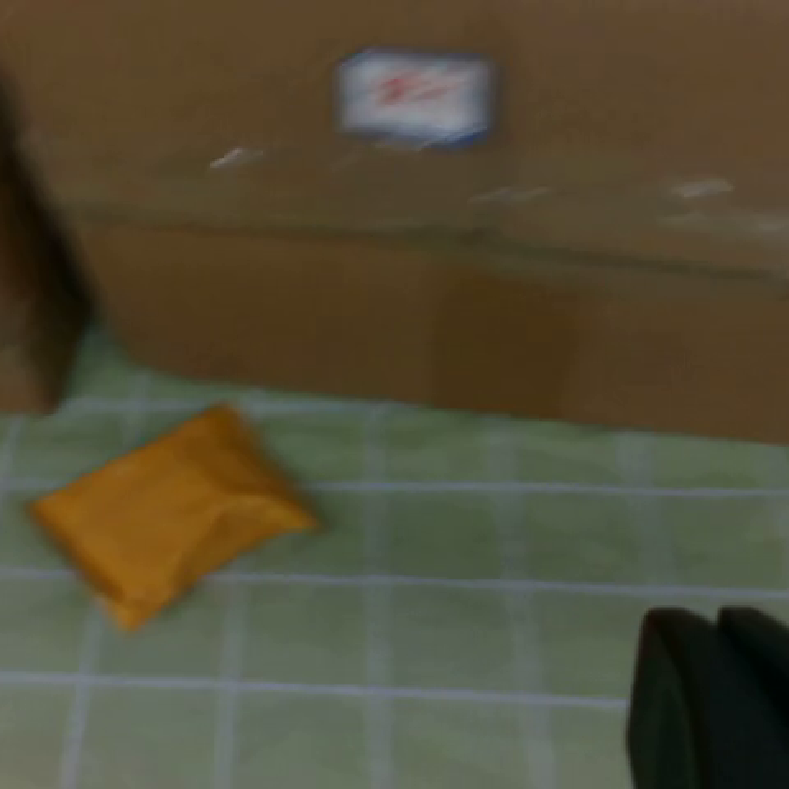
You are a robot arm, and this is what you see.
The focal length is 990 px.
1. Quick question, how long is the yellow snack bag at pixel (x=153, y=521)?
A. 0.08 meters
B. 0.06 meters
A.
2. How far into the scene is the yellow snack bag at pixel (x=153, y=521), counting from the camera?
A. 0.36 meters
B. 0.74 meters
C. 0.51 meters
A.
